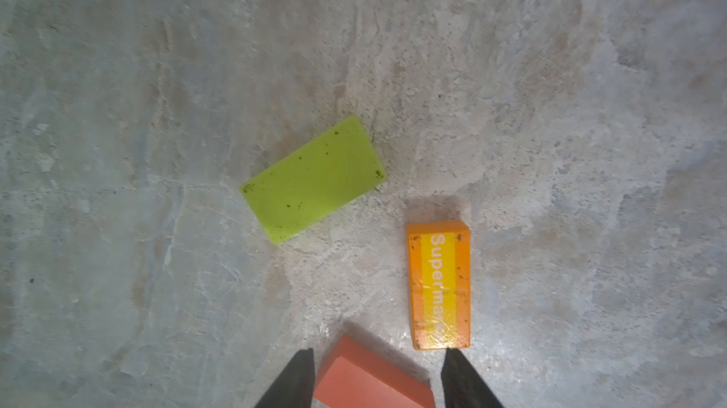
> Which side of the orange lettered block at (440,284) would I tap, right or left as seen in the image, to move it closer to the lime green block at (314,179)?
right
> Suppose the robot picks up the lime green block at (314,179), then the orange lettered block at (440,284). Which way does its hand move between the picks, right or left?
right
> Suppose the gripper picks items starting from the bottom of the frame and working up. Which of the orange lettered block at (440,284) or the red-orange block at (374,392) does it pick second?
the orange lettered block
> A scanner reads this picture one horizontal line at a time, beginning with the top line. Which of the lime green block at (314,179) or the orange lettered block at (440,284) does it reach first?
the lime green block
